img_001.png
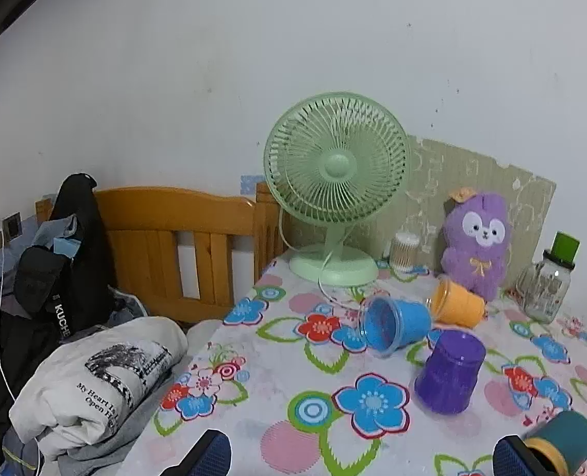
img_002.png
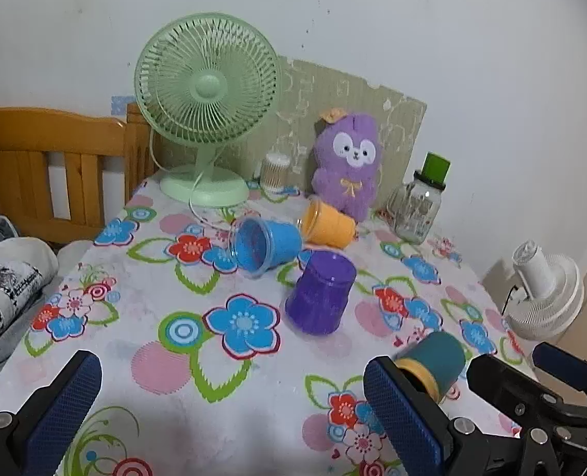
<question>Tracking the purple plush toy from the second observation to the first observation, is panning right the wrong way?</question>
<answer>no</answer>
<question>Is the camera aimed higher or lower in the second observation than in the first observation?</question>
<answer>lower</answer>
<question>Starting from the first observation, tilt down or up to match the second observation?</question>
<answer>down</answer>
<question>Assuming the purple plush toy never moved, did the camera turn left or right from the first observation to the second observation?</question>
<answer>right</answer>
